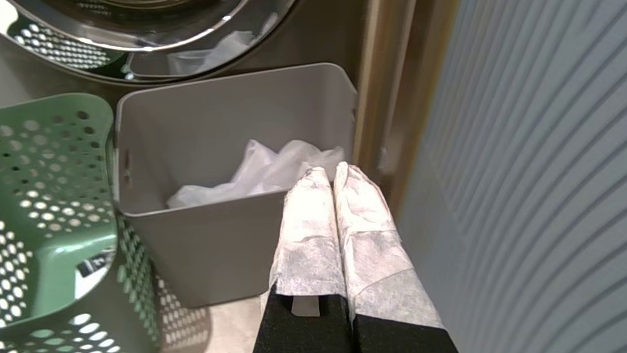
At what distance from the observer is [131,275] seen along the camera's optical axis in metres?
0.54

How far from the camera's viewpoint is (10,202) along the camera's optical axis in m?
0.72

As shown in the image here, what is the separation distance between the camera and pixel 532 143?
0.24m

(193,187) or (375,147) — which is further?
(193,187)

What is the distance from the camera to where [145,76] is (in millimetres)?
701

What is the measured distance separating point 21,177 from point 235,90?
1.309ft

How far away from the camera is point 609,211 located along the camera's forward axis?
7.63 inches

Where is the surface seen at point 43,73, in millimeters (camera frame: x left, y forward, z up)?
(437, 684, 167)

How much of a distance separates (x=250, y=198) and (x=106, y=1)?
0.38 metres

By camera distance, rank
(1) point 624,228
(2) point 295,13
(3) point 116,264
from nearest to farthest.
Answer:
(1) point 624,228 → (3) point 116,264 → (2) point 295,13

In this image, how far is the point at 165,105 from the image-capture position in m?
0.71

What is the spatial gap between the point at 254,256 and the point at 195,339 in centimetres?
20.1

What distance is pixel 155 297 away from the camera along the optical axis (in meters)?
0.76

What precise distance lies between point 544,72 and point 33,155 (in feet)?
2.48

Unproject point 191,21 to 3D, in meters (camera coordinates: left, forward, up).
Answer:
(0.188, 0.662, 0.236)

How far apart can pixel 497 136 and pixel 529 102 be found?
0.04 meters

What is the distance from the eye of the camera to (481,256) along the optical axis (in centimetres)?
30.7

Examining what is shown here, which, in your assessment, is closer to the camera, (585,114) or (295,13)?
(585,114)

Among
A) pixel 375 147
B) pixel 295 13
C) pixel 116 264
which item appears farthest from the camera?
pixel 295 13

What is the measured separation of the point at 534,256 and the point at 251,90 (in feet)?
1.87

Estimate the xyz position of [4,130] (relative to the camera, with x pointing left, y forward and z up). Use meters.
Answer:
(0.487, 0.657, 0.072)

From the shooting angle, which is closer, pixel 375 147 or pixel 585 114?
pixel 585 114

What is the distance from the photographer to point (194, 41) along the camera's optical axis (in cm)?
65.3
